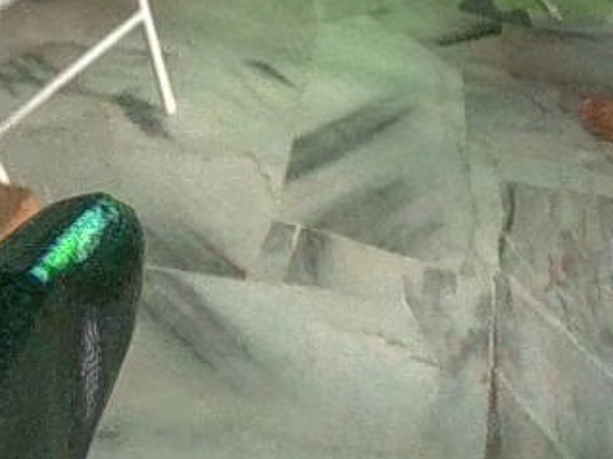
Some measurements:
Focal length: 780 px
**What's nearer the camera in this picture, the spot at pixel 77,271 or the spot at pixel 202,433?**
The spot at pixel 77,271.

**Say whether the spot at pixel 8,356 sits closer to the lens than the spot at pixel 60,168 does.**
Yep.

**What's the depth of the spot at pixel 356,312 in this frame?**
Approximately 110cm.

